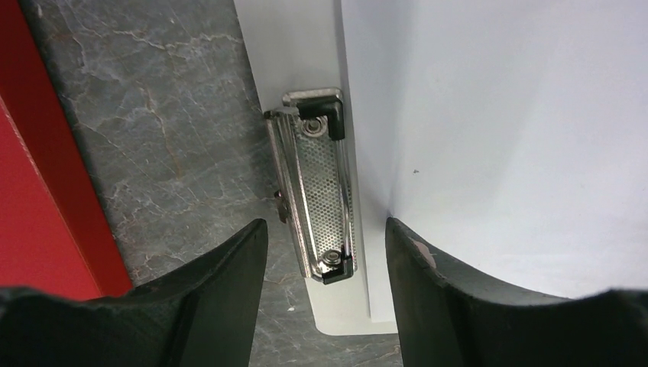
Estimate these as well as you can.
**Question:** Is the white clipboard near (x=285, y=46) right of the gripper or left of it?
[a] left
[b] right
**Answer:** [a]

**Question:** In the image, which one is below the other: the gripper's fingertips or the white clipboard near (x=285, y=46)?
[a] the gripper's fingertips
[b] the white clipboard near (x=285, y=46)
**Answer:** [a]

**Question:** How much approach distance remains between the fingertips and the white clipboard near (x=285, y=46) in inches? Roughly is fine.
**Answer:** 1 inch

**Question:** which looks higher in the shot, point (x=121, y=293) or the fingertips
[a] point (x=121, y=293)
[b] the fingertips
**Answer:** [b]

